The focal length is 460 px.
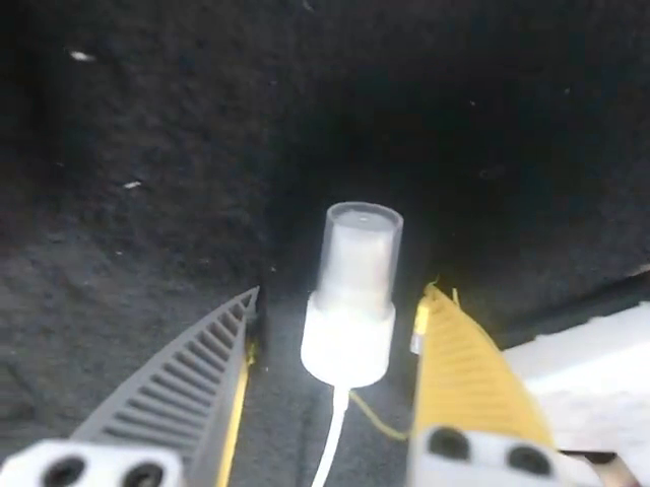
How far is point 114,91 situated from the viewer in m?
0.119

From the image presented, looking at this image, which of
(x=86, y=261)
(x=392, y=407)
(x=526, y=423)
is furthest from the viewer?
(x=392, y=407)

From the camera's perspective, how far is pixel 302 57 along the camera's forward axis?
114 mm

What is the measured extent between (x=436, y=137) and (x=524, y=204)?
33mm

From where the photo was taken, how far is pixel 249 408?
17.1cm

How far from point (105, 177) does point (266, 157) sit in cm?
4.6

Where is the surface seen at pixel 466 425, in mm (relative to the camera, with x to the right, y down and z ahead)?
(28, 34, 84)

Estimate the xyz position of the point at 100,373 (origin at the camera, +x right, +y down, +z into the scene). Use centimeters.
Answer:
(-7.3, 4.7, 15.9)

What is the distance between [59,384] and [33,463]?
4.05 inches

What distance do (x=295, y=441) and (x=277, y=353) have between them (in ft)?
0.152

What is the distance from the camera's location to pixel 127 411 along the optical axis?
88mm

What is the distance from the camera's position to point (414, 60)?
0.374 ft

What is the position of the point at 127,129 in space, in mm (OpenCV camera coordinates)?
(-49, -29, 123)

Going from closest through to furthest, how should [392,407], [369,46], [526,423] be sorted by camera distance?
1. [526,423]
2. [369,46]
3. [392,407]

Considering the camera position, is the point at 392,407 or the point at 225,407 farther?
the point at 392,407

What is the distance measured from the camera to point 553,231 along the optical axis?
0.134 metres

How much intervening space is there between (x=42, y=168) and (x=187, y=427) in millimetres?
85

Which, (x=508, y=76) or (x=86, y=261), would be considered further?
(x=86, y=261)

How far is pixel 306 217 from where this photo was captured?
0.439ft

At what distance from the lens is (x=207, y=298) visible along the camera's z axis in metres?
0.147

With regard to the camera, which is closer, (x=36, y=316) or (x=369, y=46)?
(x=369, y=46)

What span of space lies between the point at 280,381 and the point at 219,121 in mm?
94

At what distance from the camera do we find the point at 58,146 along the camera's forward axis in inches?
4.92
